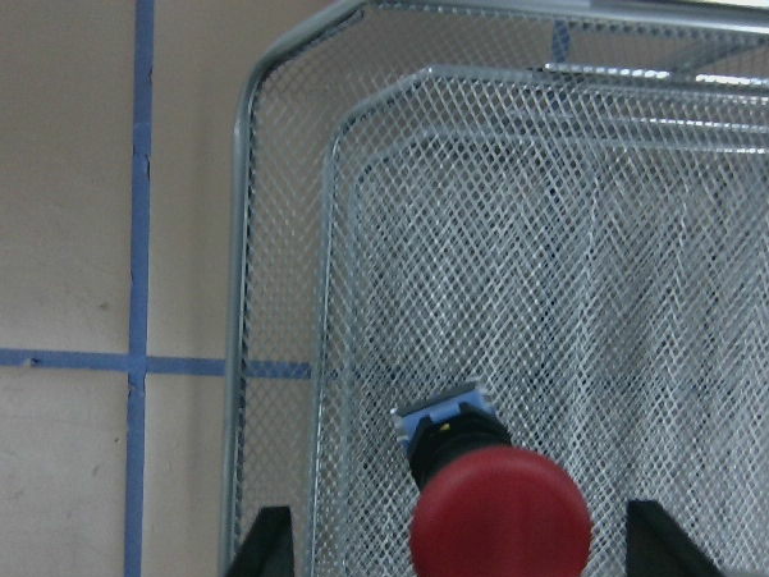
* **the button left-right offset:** Right 0.3in
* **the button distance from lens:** 4.8in
